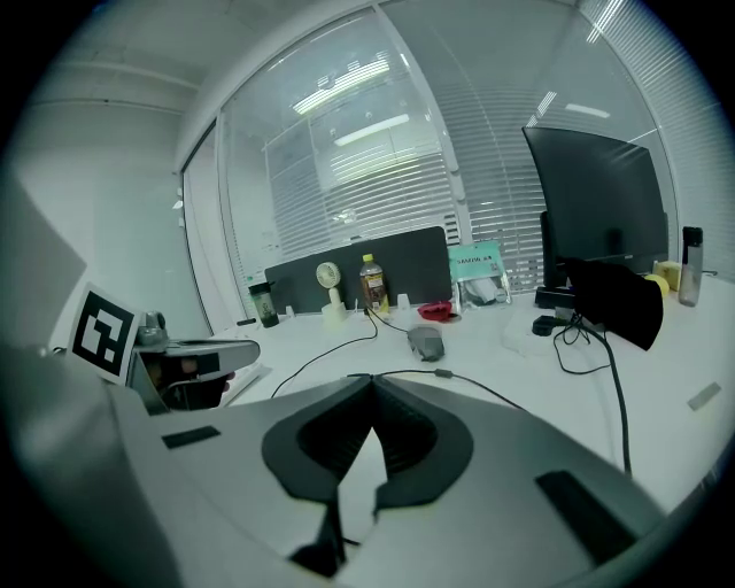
Query: I wonder if pixel (342,287) is further away from the camera than pixel (402,254). Return a boolean.
Result: true
Query: Does pixel (240,295) or pixel (329,234) sit farther from the camera?
Result: pixel (240,295)
Query: distance from pixel (329,234) to pixel (402,254)?
Result: about 0.337 meters
Query: what depth is pixel (513,218) at
Result: about 0.434 meters
Query: From this vantage point, how far off is pixel (342,134)?
Result: about 0.559 meters
Query: Pixel (327,155) closer than 1 meter to the lens? Return a boolean.
Result: true
